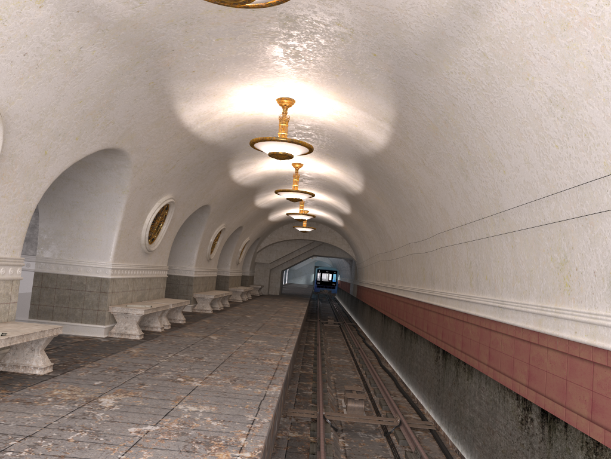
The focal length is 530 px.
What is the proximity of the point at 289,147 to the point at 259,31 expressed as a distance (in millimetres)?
2247

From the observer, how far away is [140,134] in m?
7.61

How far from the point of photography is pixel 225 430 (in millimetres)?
4329

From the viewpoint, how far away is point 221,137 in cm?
974

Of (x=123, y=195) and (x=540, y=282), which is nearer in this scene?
(x=540, y=282)

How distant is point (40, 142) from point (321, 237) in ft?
72.1

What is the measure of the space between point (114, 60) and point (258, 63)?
75.2 inches

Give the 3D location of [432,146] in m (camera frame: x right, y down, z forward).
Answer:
(1.68, -1.09, 6.98)

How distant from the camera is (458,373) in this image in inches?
315

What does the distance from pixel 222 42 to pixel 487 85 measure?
10.2 feet

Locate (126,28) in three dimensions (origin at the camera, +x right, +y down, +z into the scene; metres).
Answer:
(-1.79, -2.00, 5.28)

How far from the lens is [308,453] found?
22.9 ft

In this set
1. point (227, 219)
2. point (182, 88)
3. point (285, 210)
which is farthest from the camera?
point (285, 210)

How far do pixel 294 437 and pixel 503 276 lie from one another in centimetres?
380

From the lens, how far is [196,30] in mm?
5796

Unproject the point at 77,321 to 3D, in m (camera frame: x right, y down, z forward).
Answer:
(-3.77, 1.53, 8.77)

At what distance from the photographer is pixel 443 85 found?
5439mm

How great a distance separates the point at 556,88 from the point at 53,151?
206 inches

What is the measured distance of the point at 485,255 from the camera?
21.8 feet

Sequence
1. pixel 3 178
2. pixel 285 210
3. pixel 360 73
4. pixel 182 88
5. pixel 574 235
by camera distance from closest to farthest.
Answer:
pixel 574 235 → pixel 3 178 → pixel 360 73 → pixel 182 88 → pixel 285 210

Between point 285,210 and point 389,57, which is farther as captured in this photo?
point 285,210

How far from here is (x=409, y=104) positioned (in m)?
6.50
